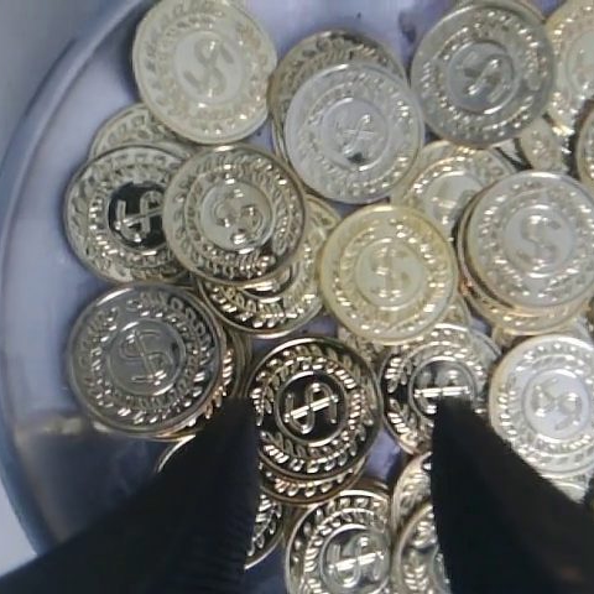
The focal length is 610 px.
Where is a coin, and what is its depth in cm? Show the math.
Position in the image: (204, 58)
Endpoints: (135, 71), (270, 71)
Size in pixels = 270 - 135 = 135 px
Physical size: about 3.0 cm
Depth = focal length * physical size / size in pixels = 610 * 3.0 / 135 = 13.6 cm
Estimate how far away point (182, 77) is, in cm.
14.0
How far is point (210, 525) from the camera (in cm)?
8.2
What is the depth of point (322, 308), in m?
0.15
